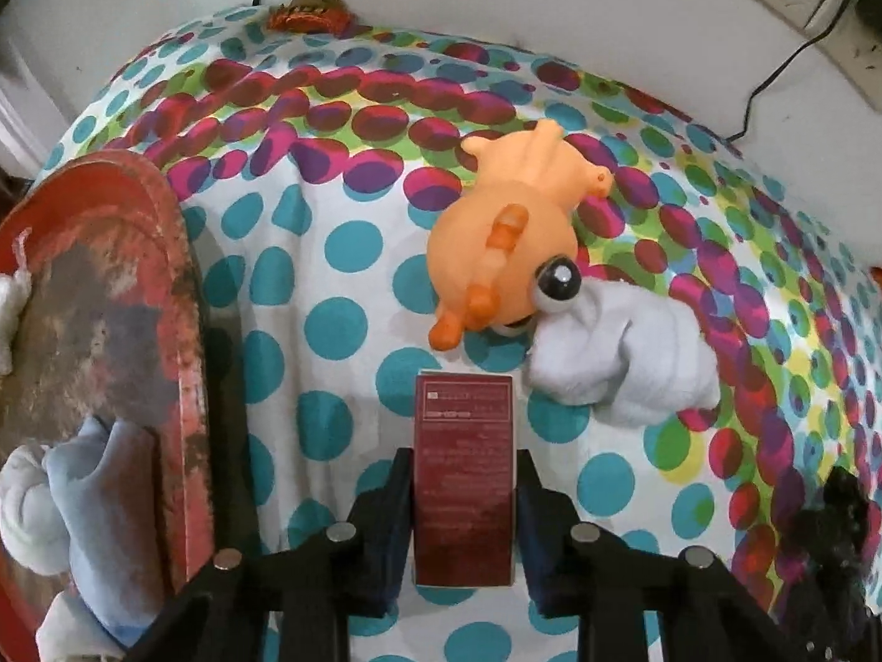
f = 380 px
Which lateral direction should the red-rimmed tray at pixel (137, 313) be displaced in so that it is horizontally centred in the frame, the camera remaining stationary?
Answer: Right.
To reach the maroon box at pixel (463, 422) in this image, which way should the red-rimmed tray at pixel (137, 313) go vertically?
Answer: Down.
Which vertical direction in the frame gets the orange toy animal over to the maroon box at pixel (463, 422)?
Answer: Down.
